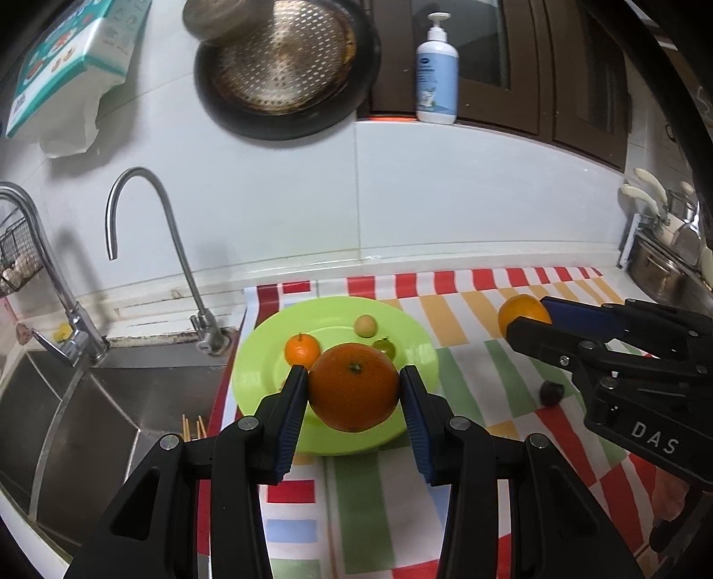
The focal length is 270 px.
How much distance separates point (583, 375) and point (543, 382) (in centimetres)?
19.3

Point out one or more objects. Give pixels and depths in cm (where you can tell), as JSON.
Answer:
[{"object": "green plate", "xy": [254, 356], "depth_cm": 29.3}, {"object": "pan", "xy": [285, 67]}, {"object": "dark plum", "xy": [551, 393], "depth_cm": 21.9}, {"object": "steel sink", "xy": [89, 401]}]

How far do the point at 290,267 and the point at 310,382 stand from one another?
0.306 meters

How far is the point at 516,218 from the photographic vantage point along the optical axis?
0.398 metres

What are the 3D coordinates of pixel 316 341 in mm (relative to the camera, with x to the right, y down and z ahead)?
(-40, 42, 287)

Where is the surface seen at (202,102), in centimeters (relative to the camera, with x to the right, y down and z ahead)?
(-18.6, -24.7, 23.2)

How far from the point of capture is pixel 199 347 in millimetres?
304

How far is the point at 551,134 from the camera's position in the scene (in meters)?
0.362

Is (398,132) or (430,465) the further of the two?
(398,132)

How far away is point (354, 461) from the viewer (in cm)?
20.9

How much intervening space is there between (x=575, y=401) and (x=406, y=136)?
39.2cm

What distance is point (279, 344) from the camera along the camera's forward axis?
0.315m

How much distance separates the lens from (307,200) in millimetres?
347

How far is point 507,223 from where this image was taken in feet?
1.322

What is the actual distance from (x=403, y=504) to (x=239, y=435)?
0.175 m

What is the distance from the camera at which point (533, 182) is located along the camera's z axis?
0.360 metres

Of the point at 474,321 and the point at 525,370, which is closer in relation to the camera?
the point at 525,370

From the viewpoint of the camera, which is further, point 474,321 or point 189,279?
point 474,321
